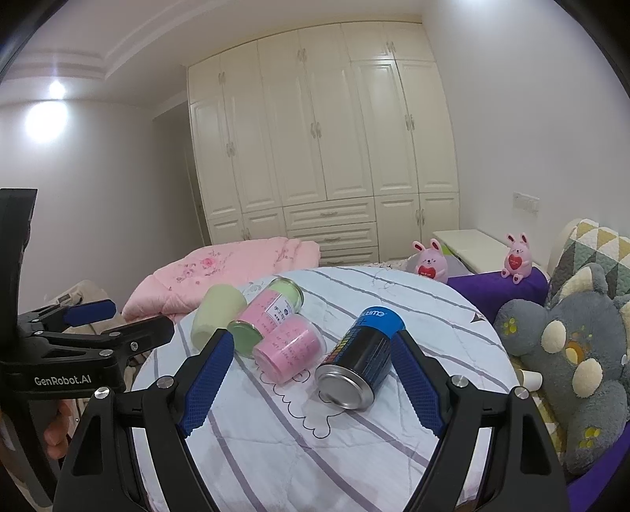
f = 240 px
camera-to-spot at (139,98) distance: 1.90 metres.
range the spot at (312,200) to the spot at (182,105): 2.30 metres.
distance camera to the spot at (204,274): 1.16 metres.
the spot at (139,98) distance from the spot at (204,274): 2.82 metres.
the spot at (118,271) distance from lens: 2.02 metres.
